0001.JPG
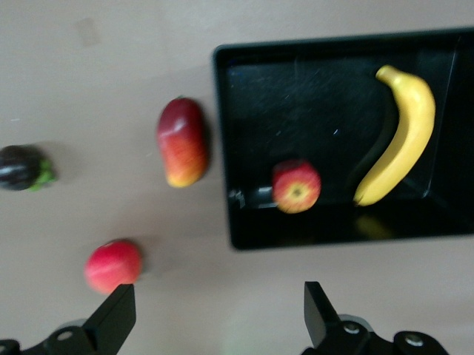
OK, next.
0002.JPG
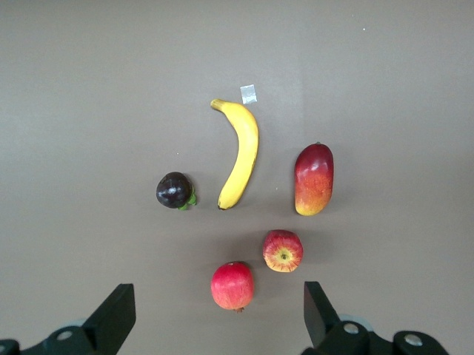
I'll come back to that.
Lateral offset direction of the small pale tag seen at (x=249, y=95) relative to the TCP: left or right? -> Right.
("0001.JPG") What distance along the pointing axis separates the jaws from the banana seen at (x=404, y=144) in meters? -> About 0.222 m.
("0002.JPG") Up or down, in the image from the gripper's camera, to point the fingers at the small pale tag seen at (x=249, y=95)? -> Up.
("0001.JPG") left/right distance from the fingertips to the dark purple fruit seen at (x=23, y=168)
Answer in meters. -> Left 0.279 m.
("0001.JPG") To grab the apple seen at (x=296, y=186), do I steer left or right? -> Right.
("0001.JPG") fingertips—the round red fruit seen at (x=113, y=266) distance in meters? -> About 0.320 m.
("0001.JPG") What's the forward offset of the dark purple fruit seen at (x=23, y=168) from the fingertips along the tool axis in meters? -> About 0.221 m.
